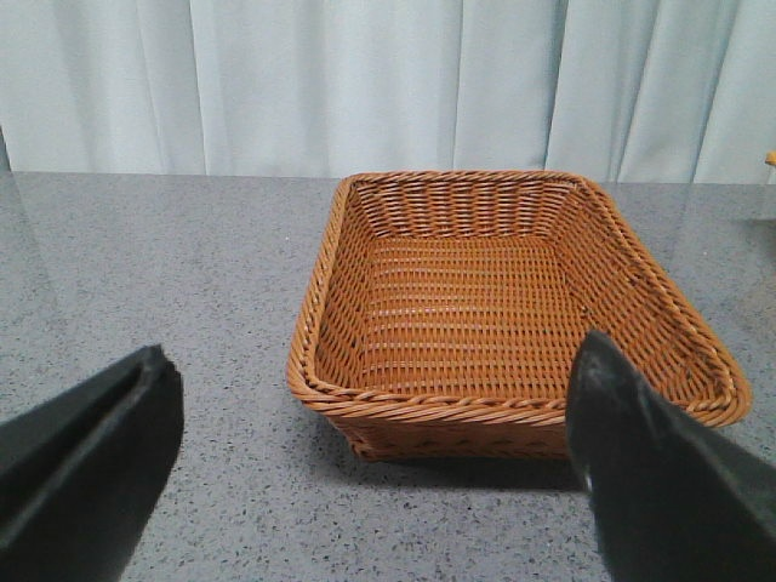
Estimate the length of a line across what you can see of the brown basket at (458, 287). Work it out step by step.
Actual span ≈ 24.2 cm
Opposite edges: (300, 316), (695, 311)
Span in pixels = √((695 − 300)² + (316 − 311)²) = 395 px
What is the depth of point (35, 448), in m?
0.067
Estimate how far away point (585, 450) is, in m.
0.096
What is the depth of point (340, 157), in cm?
76.1
